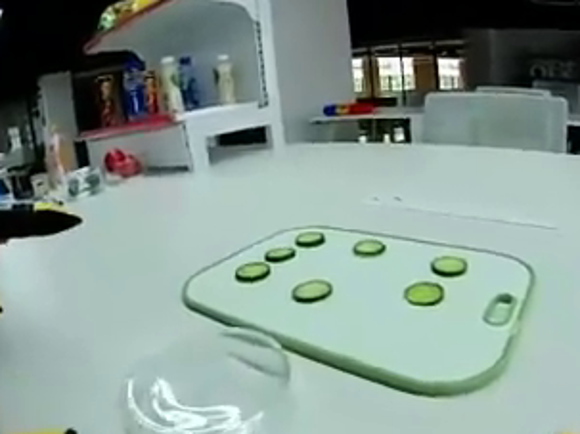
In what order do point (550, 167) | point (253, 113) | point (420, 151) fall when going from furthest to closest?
point (253, 113)
point (420, 151)
point (550, 167)

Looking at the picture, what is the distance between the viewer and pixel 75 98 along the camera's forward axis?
5.927m

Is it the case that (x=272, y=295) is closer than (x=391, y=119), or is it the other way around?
(x=272, y=295)

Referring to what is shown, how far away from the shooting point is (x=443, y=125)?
1.152m

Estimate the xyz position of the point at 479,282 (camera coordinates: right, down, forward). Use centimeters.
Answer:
(15.9, 5.3, 30.9)

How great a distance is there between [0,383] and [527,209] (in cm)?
62.4

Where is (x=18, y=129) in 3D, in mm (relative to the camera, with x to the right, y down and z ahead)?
(-4408, -1509, 5368)

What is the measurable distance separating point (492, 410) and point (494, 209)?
1.222 ft

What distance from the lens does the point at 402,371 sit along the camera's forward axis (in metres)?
0.220

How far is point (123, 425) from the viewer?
205 mm

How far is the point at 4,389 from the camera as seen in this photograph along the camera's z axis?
0.237 meters

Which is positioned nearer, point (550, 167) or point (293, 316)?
point (293, 316)

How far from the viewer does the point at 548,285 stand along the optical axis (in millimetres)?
288

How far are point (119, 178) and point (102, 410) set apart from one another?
1.044 meters

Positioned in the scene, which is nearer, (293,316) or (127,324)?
(293,316)

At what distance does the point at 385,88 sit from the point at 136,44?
4.649 m

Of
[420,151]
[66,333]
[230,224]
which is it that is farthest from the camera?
[420,151]

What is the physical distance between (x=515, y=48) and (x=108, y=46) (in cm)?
483.0

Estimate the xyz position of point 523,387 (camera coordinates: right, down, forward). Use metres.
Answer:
(0.136, 0.097, 0.191)

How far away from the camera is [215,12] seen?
1.182m

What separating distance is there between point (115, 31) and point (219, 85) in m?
0.460

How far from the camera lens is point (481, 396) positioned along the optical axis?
19.3 centimetres

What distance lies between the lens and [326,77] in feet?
10.828
